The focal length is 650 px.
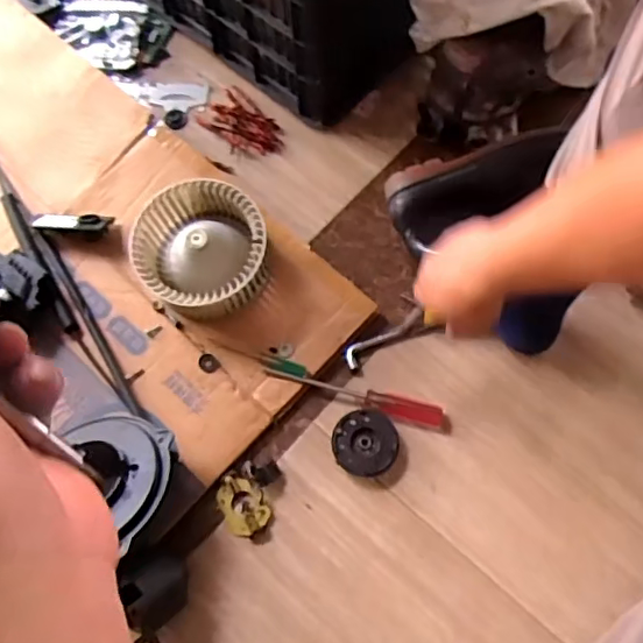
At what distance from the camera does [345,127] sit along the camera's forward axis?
2.794ft

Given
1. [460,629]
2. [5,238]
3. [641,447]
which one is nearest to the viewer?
[460,629]

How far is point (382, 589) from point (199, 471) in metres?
0.22

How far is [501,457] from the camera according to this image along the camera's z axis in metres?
0.70

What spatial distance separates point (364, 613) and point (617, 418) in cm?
34.3

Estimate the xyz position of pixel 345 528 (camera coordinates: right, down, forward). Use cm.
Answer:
(2.5, 21.4, 67.4)

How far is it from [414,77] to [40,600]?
85.1cm

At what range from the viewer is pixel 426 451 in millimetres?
699

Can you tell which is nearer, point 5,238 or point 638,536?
point 638,536

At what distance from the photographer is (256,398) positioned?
2.325 feet

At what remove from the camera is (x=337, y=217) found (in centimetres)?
80.2

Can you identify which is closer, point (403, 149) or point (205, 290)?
point (205, 290)

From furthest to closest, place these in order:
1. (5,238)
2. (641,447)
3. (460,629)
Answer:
(5,238) → (641,447) → (460,629)

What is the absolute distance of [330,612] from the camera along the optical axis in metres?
0.65

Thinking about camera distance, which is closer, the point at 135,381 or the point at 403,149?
the point at 135,381

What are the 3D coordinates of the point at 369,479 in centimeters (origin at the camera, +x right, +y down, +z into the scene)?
(5.1, 16.7, 68.9)

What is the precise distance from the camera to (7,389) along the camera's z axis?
214 mm

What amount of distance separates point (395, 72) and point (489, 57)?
0.666 feet

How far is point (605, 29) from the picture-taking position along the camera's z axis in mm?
867

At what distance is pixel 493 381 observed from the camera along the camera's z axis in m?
0.73

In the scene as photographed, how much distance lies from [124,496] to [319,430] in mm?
214

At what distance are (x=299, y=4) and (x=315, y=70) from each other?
99 millimetres

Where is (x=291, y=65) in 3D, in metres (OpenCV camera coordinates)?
(-0.036, -0.307, 0.780)
